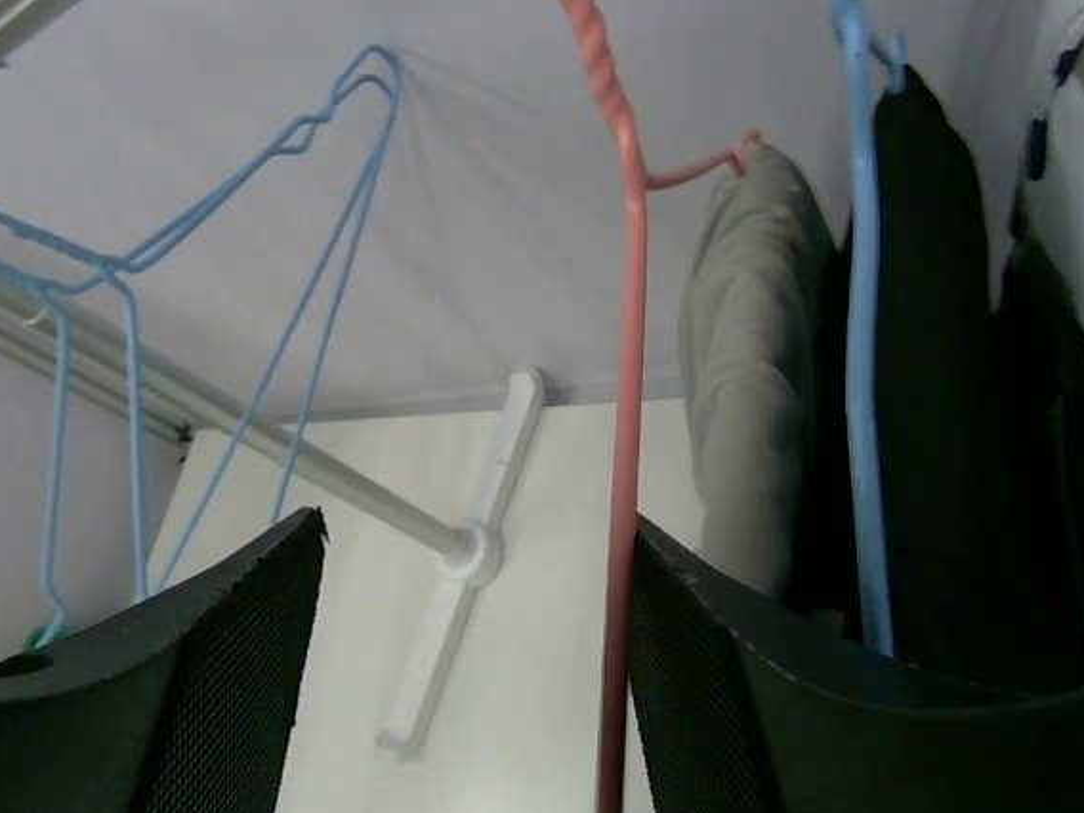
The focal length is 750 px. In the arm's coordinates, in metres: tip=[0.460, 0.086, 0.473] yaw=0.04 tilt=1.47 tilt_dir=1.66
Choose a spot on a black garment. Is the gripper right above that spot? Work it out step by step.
Black garment: pixel (970, 619)
Spot straight below the gripper: (800, 787)
Offset right in the picture ~ 0.091 m
Offset up in the picture ~ -0.002 m
Picture right, in the arm's axes = (cos(yaw), sin(yaw)) = (cos(0.04), sin(0.04)) = (0.999, 0.040)
Picture up, in the arm's axes = (-sin(yaw), cos(yaw)) = (-0.040, 0.999)
Move = offset right * picture right + offset up * picture up = 0.091 * (0.999, 0.040) + (-0.002) * (-0.040, 0.999) = (0.091, 0.002) m
Target = tip + move = (0.460, 0.086) + (0.091, 0.002) = (0.551, 0.088) m
Length of the move = sqrt(0.091**2 + 0.002**2) = 0.091 m
Lined up (within 0.02 m)? 0.091 >= 0.02, so no
